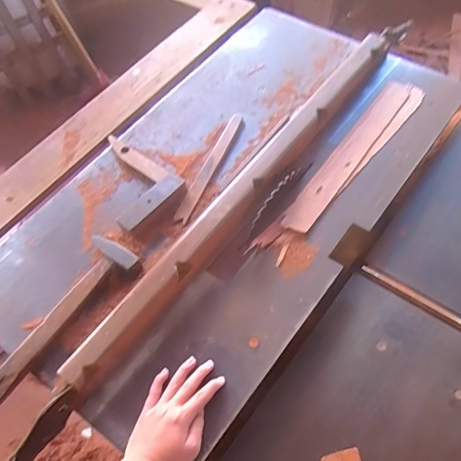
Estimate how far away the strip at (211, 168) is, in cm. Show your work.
Edge pixels: (240, 113), (176, 222)
True size ≈ 22.4 cm
Apparent size = √((240 - 176)² + (222 - 113)²) = 126 px
Focal length ≈ 420 px
Distance = focal length · true size / apparent size = 420 · 22.4 / 126 = 74.7 cm
